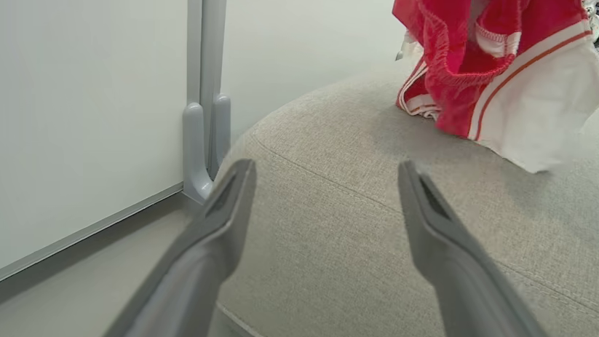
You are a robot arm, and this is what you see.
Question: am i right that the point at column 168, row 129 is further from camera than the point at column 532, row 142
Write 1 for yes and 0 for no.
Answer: 1

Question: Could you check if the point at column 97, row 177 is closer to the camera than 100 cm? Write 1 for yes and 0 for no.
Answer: 1

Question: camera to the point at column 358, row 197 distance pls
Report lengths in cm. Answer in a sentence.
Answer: The depth is 31.7 cm.

